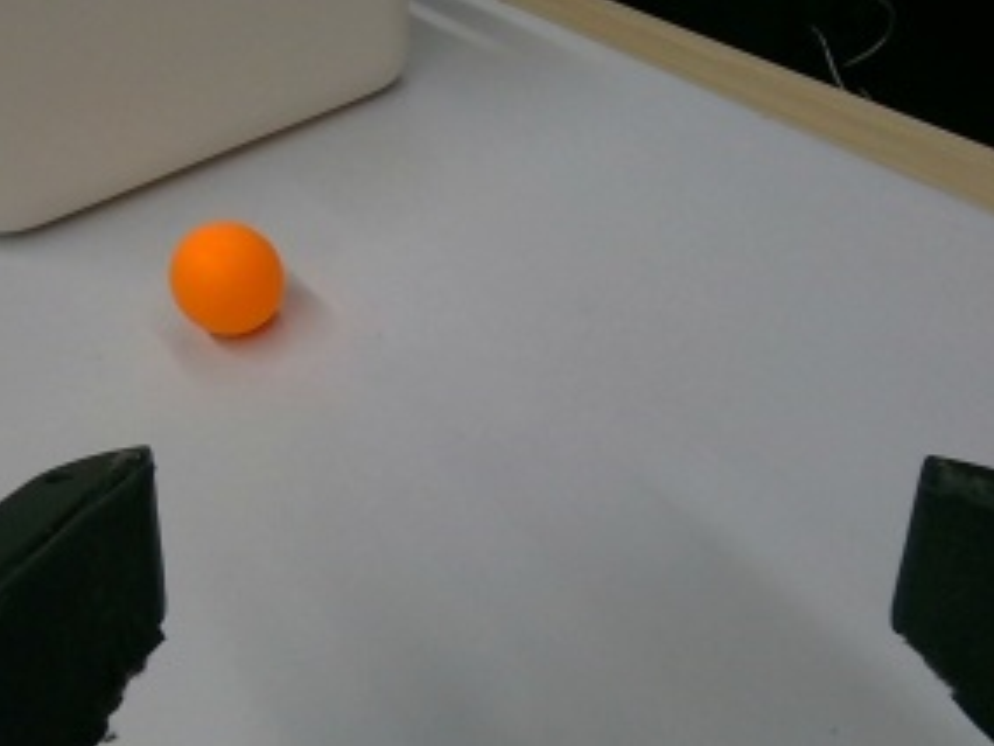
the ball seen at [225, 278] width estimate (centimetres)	3.9
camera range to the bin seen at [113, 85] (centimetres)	31.1
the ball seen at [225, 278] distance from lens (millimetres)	262
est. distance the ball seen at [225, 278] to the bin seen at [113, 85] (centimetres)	11.8
